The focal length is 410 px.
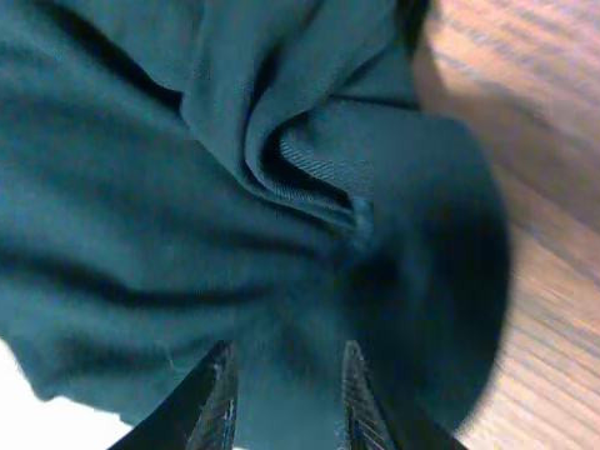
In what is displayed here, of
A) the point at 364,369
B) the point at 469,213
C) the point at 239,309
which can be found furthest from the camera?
the point at 239,309

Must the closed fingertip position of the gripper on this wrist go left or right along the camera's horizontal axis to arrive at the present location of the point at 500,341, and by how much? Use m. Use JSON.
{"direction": "right", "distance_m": 0.070}

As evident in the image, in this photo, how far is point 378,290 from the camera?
0.493ft

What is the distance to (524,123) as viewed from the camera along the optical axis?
143mm

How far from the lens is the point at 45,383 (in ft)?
0.606

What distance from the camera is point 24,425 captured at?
209 mm

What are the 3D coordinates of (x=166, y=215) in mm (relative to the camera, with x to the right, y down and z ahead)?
(-56, -4, 170)

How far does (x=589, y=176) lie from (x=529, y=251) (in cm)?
3.2

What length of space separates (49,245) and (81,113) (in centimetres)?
6.2

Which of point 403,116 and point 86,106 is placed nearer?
point 403,116

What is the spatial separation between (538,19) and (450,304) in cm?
10.3

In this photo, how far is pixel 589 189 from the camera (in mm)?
139

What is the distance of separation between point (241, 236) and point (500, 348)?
0.102 meters

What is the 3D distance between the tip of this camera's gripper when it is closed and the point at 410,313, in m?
0.066

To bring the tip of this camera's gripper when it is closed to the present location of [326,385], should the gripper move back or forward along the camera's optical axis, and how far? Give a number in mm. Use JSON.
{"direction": "forward", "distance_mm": 58}

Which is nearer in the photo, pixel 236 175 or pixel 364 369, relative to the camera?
pixel 364 369

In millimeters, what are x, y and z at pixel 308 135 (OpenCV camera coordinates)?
(3, -33, 150)

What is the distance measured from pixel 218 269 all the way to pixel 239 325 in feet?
0.080

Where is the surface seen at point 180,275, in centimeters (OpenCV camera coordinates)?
(-5.0, 2.1, 16.9)

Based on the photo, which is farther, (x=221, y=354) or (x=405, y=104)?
(x=405, y=104)

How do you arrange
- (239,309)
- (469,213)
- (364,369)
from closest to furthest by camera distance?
(364,369) → (469,213) → (239,309)

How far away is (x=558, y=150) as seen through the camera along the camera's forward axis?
14.1 centimetres

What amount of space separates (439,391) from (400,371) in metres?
0.014

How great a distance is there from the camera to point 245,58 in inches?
5.84

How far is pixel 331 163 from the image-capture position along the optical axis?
14.7 cm

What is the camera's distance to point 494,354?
0.138 metres

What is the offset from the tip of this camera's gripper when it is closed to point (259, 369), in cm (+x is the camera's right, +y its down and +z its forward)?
(-1.3, 2.2, 6.3)
